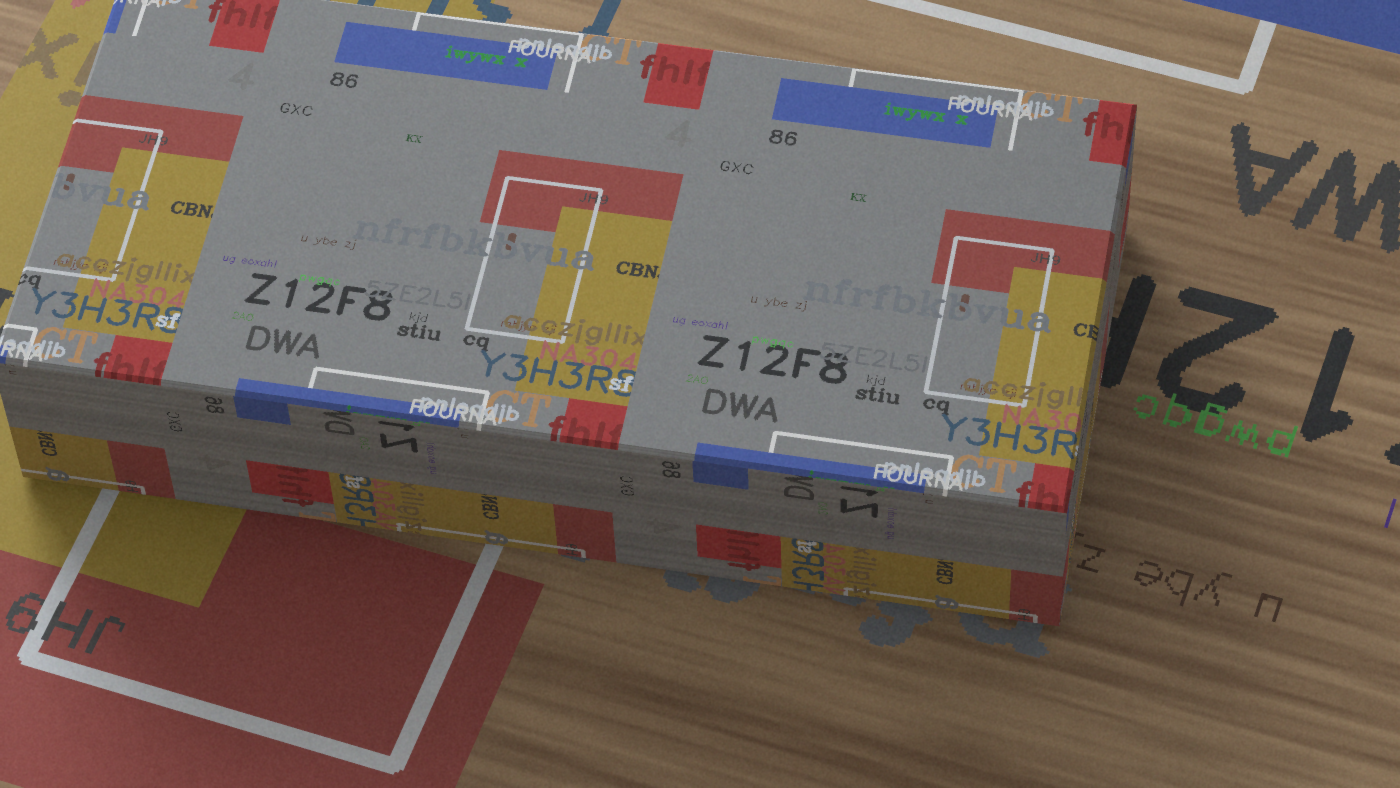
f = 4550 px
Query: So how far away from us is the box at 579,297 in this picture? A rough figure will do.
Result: 75cm
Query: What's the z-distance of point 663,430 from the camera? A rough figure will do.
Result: 73cm
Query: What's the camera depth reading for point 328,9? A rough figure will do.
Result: 79cm
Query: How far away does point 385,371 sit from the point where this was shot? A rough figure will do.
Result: 74cm
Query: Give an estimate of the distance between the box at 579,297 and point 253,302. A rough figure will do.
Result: 5cm
